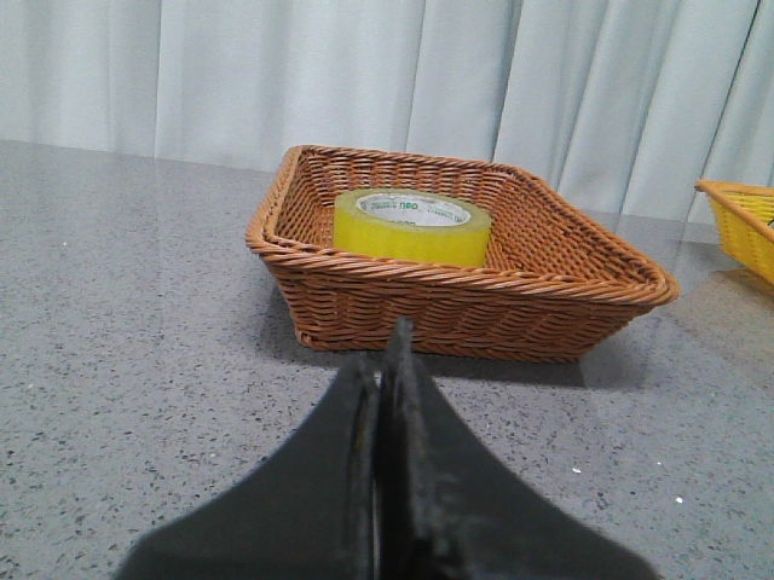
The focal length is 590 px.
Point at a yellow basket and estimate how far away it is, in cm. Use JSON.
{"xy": [745, 224], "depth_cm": 55.1}
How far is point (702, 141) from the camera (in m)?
0.78
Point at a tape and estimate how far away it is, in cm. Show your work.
Pixel: (431, 238)
Edge pixels: (334, 217), (488, 233)
Size in the image = sqrt((488 - 334)^2 + (233 - 217)^2) = 155 px
Actual size: about 10.4 cm
Distance = focal length * actual size / size in the image = 590 * 10.4 / 155 = 39.6 cm
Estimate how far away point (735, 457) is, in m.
0.30
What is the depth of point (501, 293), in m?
0.30
